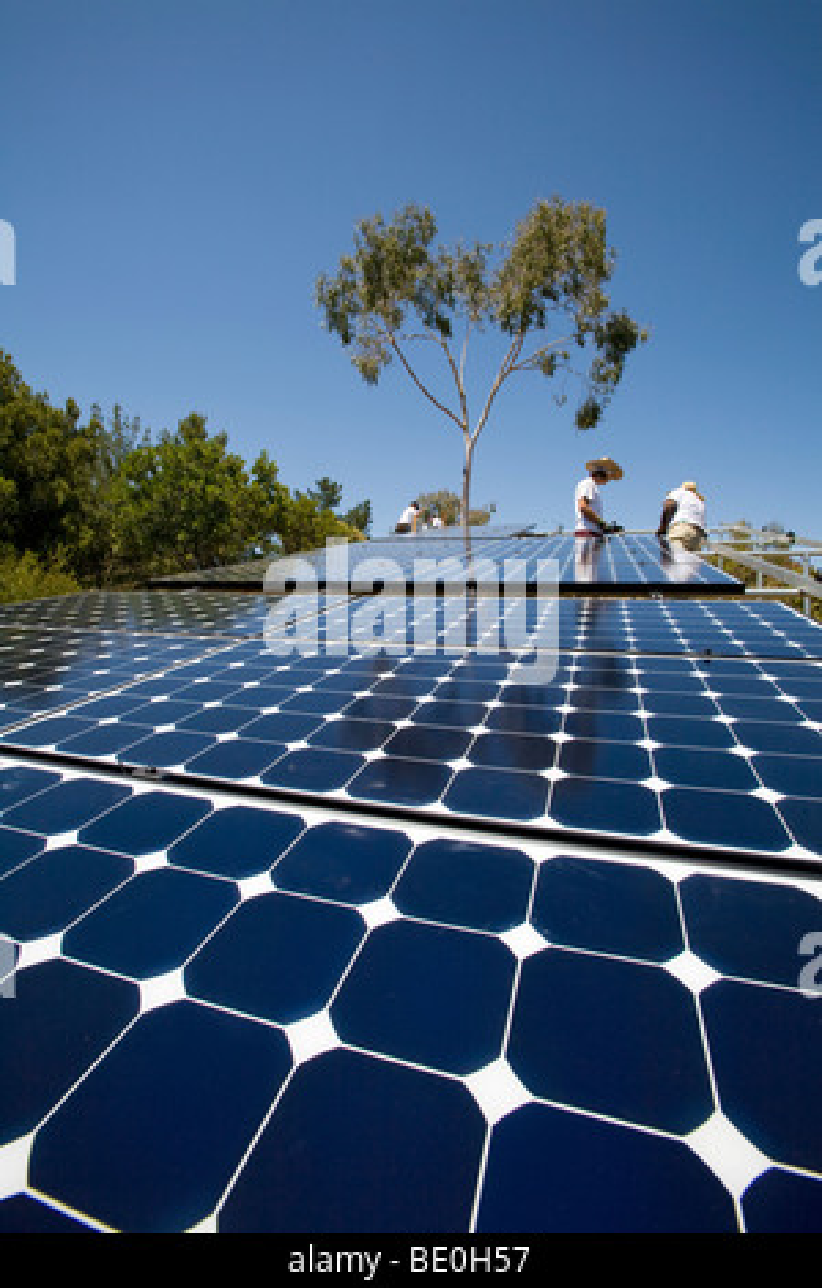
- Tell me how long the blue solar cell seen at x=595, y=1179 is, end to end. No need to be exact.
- 123 mm
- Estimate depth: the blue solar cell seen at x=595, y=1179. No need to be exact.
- 336 mm
